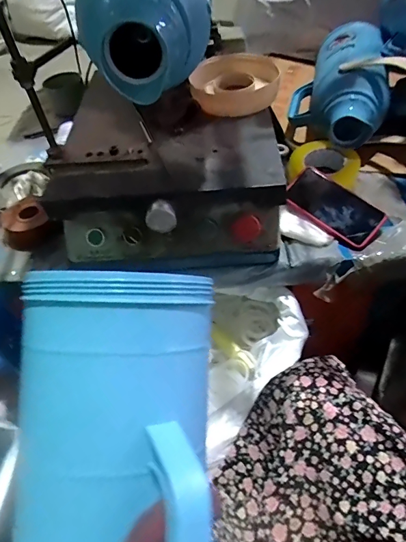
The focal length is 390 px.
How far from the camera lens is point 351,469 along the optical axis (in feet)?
1.404

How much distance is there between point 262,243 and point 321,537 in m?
0.389

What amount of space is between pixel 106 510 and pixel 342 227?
0.542 m

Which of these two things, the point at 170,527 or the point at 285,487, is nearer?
the point at 170,527

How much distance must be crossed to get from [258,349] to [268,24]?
3.094 ft

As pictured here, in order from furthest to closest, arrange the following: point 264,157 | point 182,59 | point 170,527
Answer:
point 264,157 > point 182,59 > point 170,527

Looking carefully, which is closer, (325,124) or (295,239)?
(295,239)

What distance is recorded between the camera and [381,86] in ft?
2.331

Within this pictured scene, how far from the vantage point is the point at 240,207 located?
1.884 ft

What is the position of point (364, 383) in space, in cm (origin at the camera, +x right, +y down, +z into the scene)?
(46.1, 32.1, 109.8)

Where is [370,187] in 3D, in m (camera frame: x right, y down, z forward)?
(0.314, -0.156, 0.724)

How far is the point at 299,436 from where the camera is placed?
45.8cm

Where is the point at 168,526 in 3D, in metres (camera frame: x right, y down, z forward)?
(-0.021, 0.156, 0.236)

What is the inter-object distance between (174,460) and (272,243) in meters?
0.414

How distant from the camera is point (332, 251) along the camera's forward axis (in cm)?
64.7

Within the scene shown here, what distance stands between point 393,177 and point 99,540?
74.5cm

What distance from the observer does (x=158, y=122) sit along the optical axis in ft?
2.099

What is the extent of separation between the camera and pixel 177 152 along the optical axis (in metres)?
0.601

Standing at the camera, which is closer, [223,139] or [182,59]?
[182,59]

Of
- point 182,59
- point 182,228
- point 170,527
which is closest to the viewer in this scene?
point 170,527

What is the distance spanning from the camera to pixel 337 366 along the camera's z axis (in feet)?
1.891

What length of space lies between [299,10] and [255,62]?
1.615 feet

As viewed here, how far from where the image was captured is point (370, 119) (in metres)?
0.714
